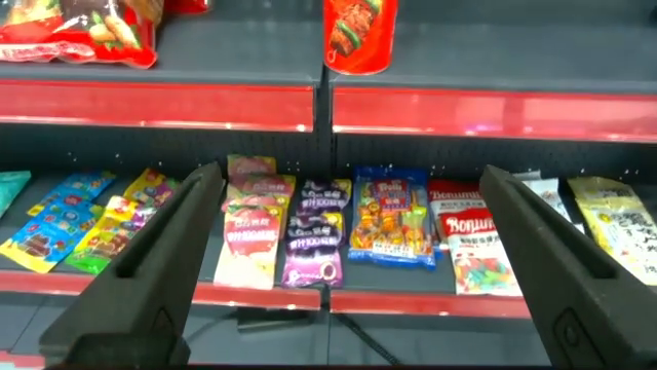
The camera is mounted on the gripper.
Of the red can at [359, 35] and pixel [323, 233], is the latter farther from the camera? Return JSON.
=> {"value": true}
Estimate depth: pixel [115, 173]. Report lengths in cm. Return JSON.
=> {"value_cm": 78.3}
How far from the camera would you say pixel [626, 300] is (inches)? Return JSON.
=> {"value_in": 2.8}
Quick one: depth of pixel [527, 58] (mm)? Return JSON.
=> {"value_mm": 322}
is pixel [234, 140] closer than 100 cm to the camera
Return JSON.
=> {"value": true}
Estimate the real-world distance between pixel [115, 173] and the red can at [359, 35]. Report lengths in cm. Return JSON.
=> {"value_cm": 73.5}
